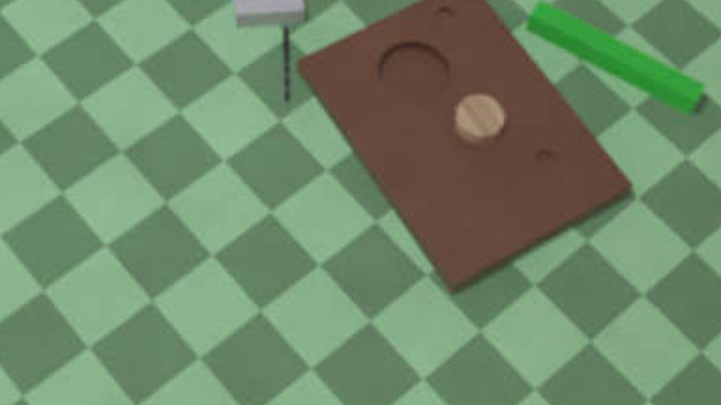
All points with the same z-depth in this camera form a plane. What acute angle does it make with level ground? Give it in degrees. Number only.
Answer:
27
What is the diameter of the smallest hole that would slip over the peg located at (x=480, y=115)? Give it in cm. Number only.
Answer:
3.0
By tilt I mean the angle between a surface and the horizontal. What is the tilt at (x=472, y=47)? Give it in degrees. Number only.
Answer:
0
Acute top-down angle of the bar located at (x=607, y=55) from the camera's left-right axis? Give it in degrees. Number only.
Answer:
31
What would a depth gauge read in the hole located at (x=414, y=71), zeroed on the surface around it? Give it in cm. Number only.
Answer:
0.9
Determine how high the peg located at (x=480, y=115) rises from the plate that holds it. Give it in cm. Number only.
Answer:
0.9
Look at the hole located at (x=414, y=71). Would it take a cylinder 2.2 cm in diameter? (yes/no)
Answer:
yes
